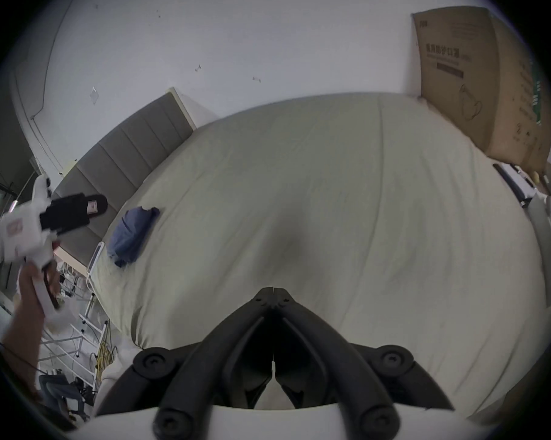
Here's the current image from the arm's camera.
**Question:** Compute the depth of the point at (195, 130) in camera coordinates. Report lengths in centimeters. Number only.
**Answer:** 104.4

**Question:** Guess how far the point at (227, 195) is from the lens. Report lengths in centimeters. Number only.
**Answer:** 38.8

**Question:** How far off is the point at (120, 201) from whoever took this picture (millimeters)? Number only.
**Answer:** 631

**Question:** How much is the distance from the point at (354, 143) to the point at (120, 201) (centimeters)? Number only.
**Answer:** 101.5

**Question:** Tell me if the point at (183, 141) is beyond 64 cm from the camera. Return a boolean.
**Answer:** true

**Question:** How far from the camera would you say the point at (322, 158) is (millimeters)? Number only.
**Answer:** 370

